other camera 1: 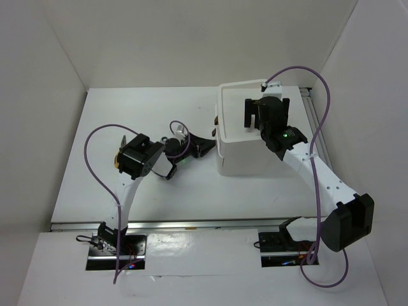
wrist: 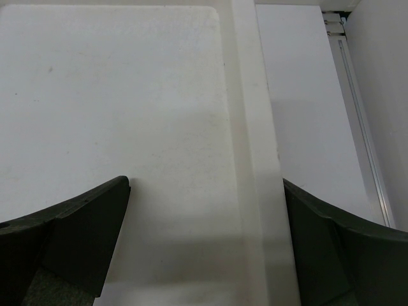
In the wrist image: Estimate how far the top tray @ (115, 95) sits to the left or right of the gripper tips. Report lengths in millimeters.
58 millimetres left.
